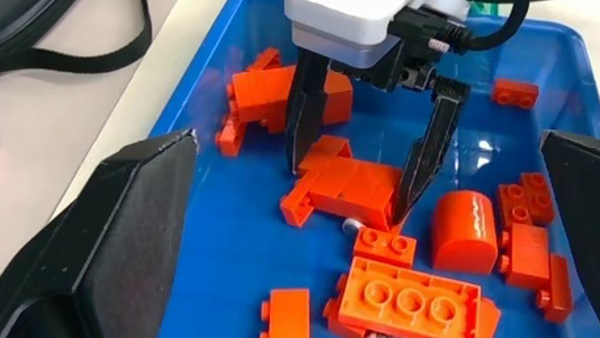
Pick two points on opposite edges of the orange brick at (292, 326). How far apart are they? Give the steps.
True size ~ 1.7 cm
Endpoints: (269, 326), (308, 326)
Size in the image = 308 - 269 = 39 px
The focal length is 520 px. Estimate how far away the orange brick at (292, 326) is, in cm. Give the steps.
Distance from the camera = focal length * true size / size in the image = 520 * 1.7 / 39 = 22.7 cm
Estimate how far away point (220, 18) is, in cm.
32.4
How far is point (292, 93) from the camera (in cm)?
27.1
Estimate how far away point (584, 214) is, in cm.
8.6
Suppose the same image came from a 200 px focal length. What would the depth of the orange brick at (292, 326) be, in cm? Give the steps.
Distance from the camera = focal length * true size / size in the image = 200 * 1.7 / 39 = 8.7 cm
